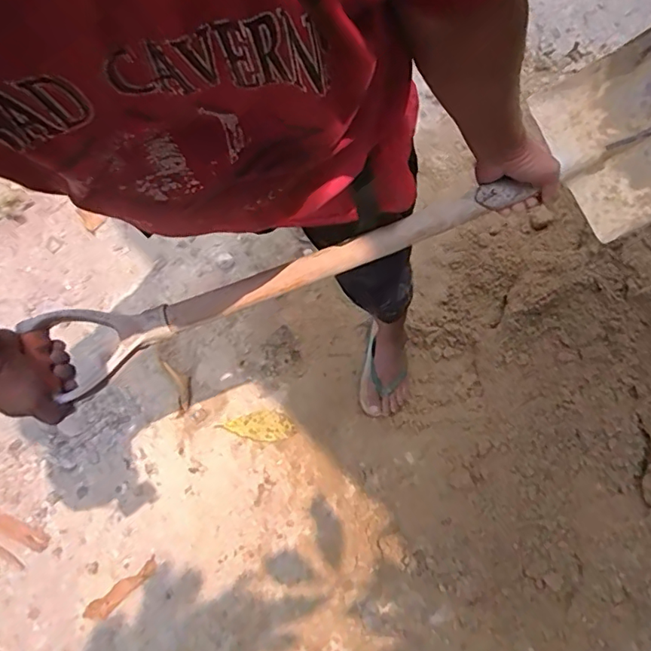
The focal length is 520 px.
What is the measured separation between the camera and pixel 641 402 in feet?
3.431

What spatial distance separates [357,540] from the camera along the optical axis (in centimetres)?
127.9

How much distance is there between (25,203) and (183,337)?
56.5 centimetres

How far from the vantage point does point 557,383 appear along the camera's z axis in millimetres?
1155

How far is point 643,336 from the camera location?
1054mm

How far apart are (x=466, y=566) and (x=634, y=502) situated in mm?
384

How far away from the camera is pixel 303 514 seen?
52.21 inches

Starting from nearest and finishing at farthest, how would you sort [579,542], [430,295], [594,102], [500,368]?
1. [594,102]
2. [579,542]
3. [500,368]
4. [430,295]

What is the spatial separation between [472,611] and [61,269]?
130.9cm

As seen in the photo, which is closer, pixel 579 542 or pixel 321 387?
pixel 579 542

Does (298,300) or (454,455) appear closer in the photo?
(454,455)

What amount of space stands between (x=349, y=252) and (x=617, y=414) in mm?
798

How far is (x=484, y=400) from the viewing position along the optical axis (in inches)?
47.93

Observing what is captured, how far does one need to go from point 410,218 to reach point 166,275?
968mm

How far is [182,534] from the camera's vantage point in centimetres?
137.2

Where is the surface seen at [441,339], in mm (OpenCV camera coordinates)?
(297, 32, 1291)

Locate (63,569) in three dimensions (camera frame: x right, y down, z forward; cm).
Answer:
(-63.1, 59.1, 141.6)

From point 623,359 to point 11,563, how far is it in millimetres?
1546

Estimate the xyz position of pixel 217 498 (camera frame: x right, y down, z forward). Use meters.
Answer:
(-0.258, 0.423, 1.372)

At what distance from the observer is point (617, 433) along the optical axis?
1.073 meters

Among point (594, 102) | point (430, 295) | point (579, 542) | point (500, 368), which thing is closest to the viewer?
point (594, 102)

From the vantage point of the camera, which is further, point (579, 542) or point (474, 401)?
point (474, 401)

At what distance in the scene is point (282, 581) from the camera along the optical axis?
4.287 ft
